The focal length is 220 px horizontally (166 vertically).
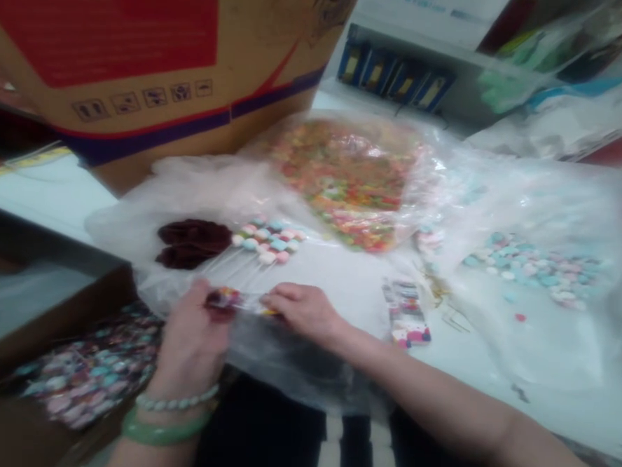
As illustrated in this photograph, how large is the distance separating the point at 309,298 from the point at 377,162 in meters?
0.528

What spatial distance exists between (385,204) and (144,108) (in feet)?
1.656

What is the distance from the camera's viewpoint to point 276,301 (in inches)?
11.30

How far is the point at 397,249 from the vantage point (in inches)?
19.70

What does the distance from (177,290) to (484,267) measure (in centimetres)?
63.4

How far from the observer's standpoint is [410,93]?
102.7 centimetres

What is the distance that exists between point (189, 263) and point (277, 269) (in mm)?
144

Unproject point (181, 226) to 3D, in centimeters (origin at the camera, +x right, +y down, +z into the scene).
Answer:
(-22.7, -1.8, 40.7)

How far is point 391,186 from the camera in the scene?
606mm

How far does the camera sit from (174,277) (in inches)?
14.34

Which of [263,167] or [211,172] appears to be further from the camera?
[263,167]

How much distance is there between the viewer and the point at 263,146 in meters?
0.539

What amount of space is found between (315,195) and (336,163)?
17.4cm

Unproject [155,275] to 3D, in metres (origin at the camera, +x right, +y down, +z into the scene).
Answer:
(-0.250, 0.088, 0.374)

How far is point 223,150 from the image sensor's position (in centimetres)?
52.0

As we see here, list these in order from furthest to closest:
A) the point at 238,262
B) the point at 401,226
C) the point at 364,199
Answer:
1. the point at 364,199
2. the point at 401,226
3. the point at 238,262

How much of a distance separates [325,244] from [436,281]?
0.258 m

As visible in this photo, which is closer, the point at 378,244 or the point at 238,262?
the point at 238,262

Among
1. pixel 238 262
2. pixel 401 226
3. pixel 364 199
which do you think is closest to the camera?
pixel 238 262

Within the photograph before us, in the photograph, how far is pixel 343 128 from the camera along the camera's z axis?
1.972ft

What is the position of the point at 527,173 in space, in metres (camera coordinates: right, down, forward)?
(0.542, -0.198, 0.522)

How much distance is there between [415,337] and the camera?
0.378 meters
